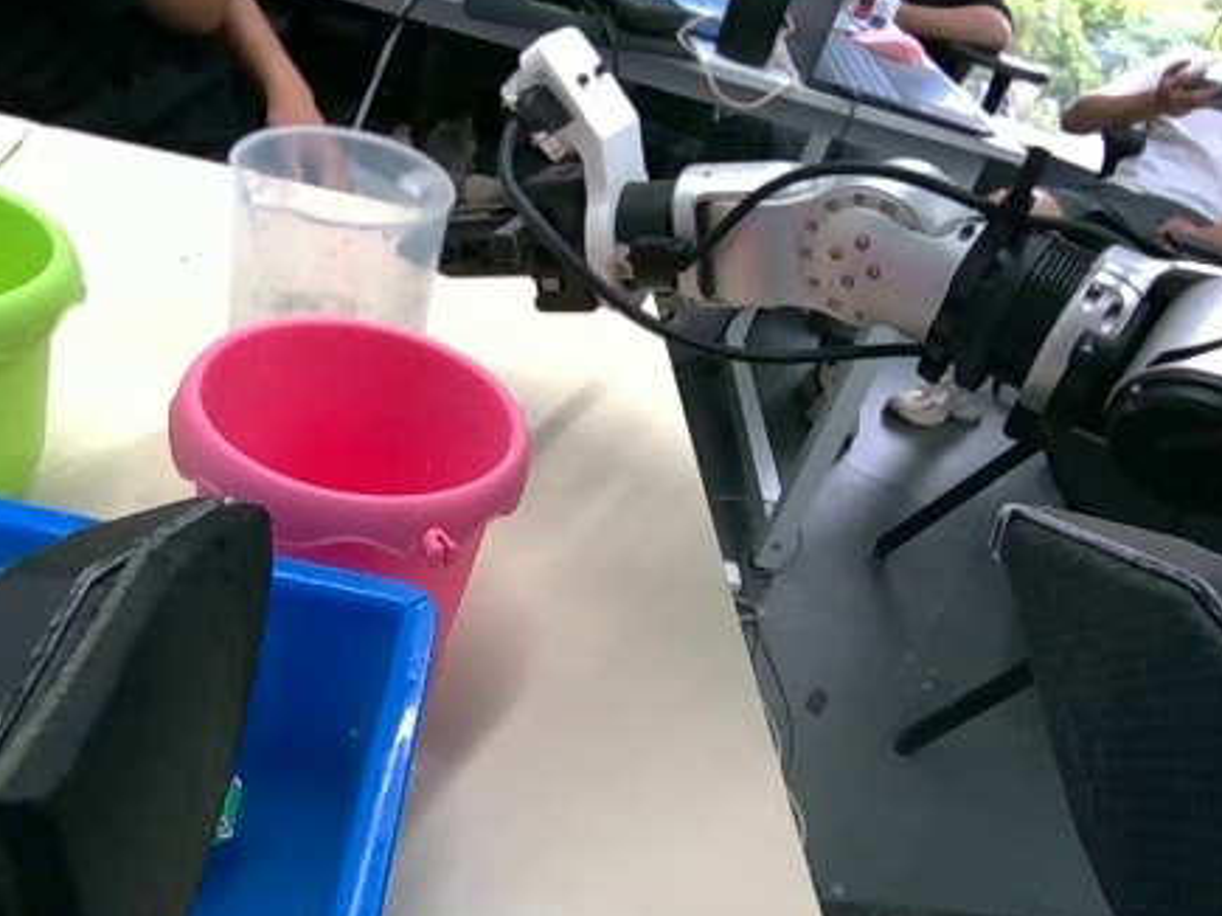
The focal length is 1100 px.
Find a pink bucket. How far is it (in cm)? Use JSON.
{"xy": [335, 400], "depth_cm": 38.2}
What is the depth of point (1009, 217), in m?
0.394
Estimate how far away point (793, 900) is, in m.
0.340
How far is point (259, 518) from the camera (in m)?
0.098
